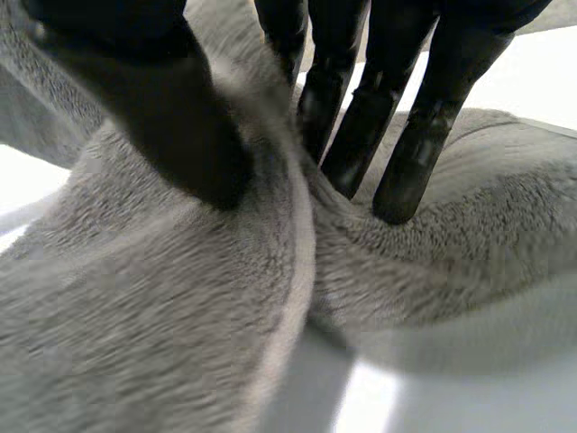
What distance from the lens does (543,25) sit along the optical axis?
1.629ft
